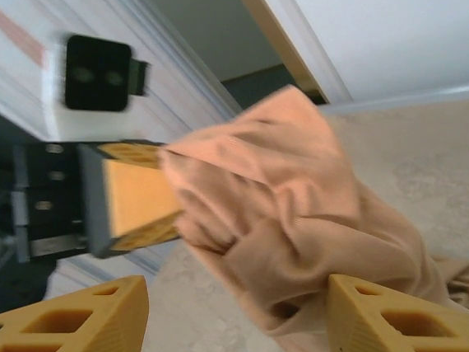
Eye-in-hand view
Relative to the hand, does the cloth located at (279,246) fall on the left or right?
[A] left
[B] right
B
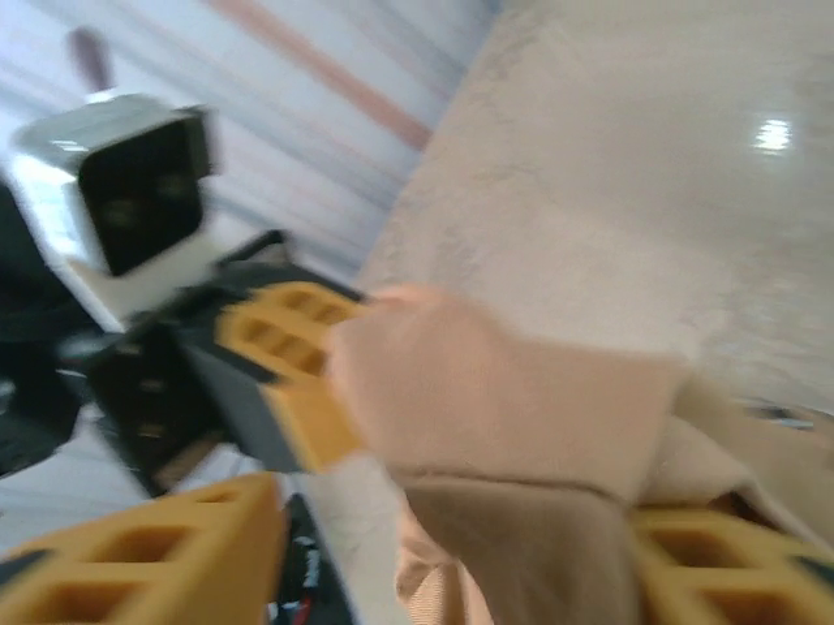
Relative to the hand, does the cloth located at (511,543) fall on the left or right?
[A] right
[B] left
A
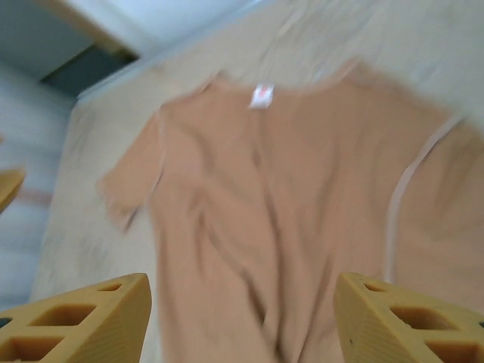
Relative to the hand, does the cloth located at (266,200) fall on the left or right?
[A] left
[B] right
B
